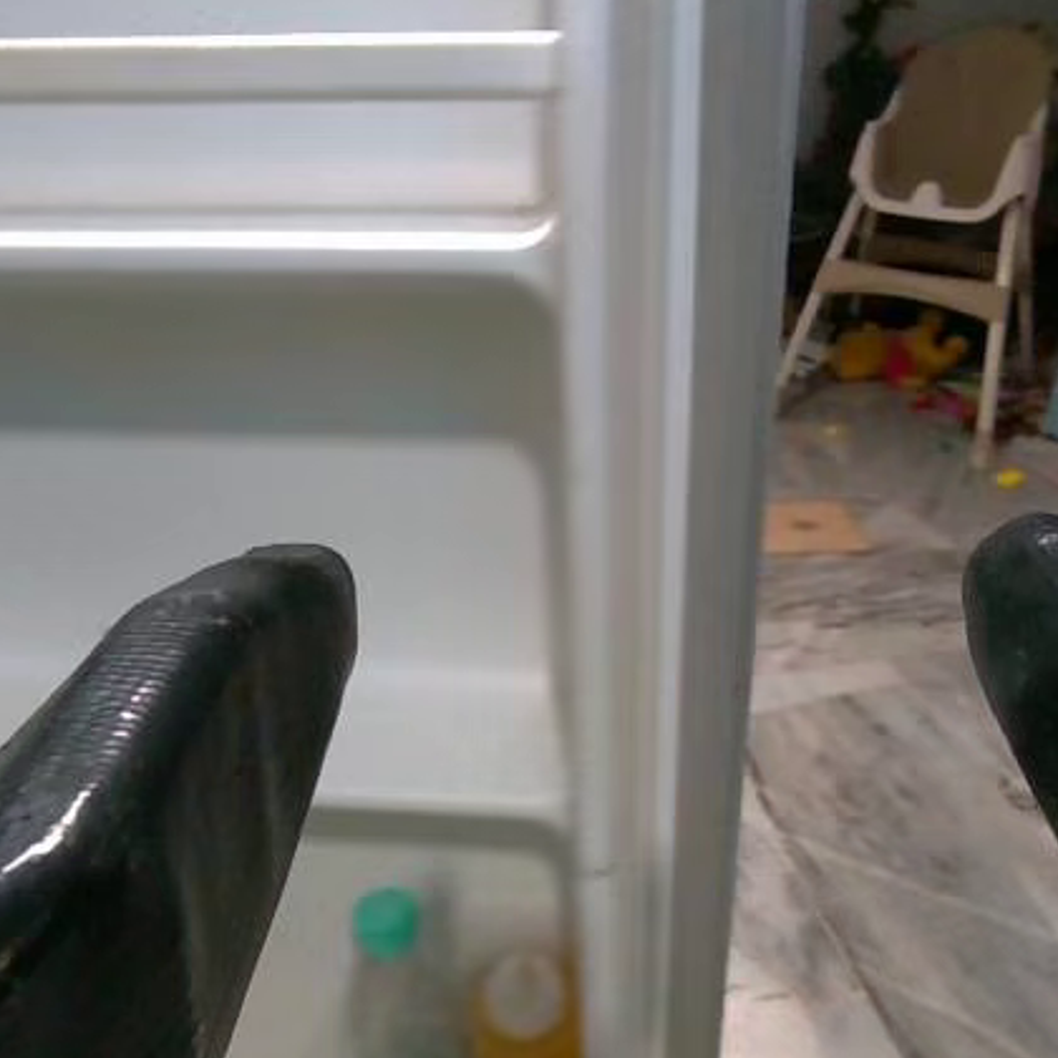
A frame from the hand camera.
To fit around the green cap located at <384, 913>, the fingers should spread 2.8 cm.
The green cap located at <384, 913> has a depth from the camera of 44.7 cm.
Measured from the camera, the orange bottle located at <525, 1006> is 46.6 cm away.
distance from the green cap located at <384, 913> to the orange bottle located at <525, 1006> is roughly 8.0 cm
